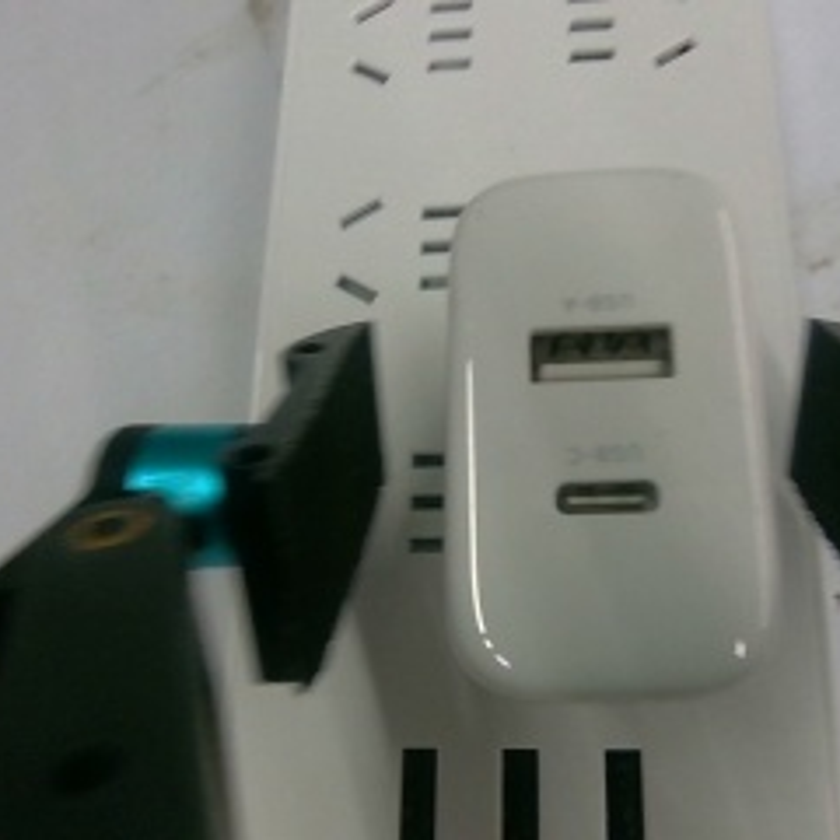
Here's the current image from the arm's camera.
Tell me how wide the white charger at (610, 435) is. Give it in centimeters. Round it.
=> 4
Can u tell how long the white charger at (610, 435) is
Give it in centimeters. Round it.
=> 7
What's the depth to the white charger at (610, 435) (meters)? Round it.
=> 0.09
